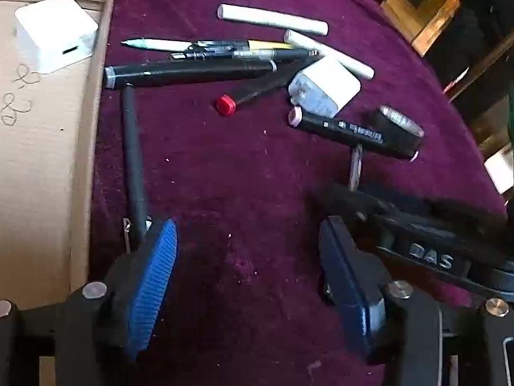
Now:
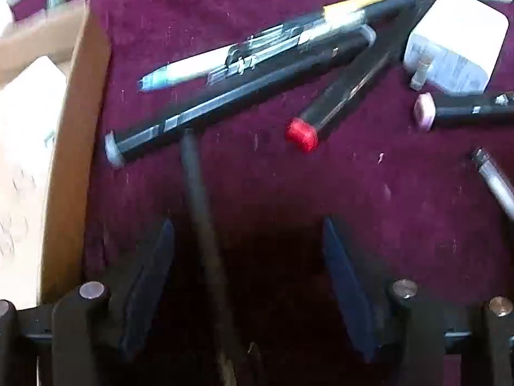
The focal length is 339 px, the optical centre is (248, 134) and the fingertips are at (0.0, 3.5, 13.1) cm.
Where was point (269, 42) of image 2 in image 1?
[214, 47]
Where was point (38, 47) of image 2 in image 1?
out of view
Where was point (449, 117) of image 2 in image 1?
[309, 123]
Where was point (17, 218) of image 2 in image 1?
[20, 100]
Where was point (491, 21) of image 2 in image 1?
[350, 82]
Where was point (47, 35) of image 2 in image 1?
out of view
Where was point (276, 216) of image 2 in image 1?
[200, 142]
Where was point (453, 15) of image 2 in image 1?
[327, 71]
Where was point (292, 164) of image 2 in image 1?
[214, 119]
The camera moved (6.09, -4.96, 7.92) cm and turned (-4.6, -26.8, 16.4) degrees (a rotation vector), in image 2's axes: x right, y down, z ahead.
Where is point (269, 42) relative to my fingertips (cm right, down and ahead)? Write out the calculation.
Match in image 1: (214, 47)
Lens distortion: small
With the camera's turn undone = (214, 47) rotated by (4.6, 26.8, -16.4) degrees = (347, 3)
Disparity in x = 347 − 269 = 78 px
Pixels from centre = 347 − 248 = 99 px
Depth = (focal length × move right − pixels from centre × move ahead) / disparity = (339 × 6.09 − 99 × 7.92) / 78 = (2064.51 − 784.08) / 78 = 1280.43 / 78 = 16.4 cm
Right of the camera ≈ 1.0 cm
Down from the camera ≈ -4.6 cm
From the fingertips = (right, down, depth) − fingertips = (1.0, -4.6, 16.4) − (0.0, 3.5, 13.1) = (1.0, -8.1, 3.3) cm
Between the fingers? no
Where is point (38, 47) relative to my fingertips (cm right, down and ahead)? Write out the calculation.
Match in image 1: out of view, so can't triangulate
Depth ≈ 17.3 cm
Right of the camera ≈ -12.8 cm
Down from the camera ≈ -5.3 cm
From the fingertips = (right, down, depth) − fingertips = (-12.8, -5.3, 17.3) − (0.0, 3.5, 13.1) = (-12.8, -8.8, 4.2) cm
Between the fingers? no
